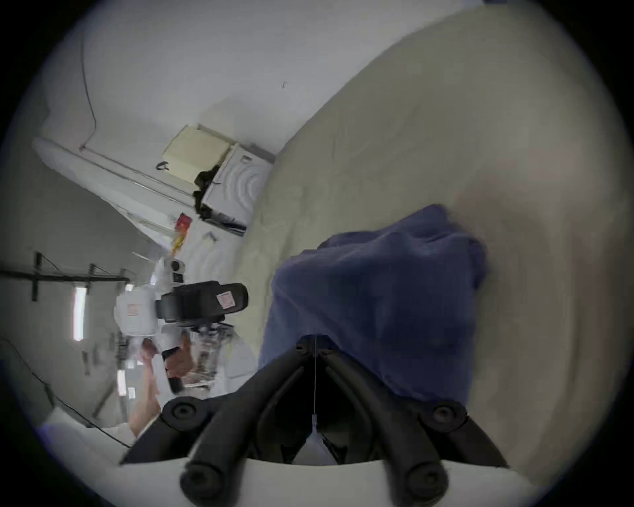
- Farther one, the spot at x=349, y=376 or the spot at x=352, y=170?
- The spot at x=352, y=170 sits farther back.
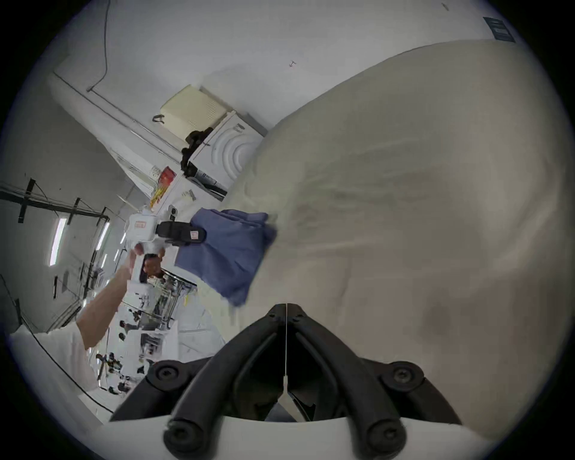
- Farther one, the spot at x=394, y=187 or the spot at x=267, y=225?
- The spot at x=267, y=225 sits farther back.
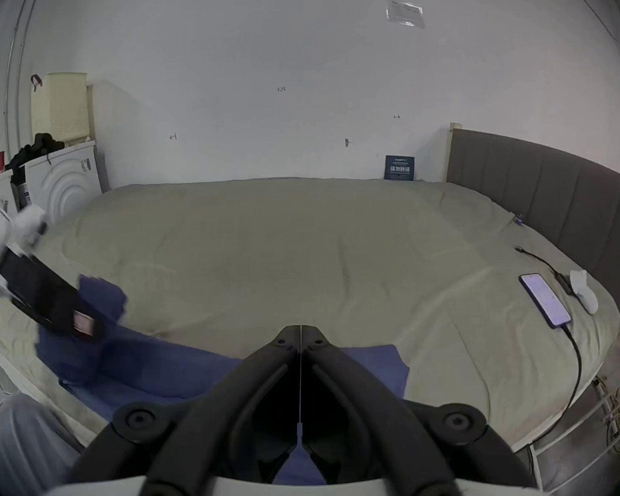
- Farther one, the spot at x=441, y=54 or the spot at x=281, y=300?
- The spot at x=441, y=54 sits farther back.
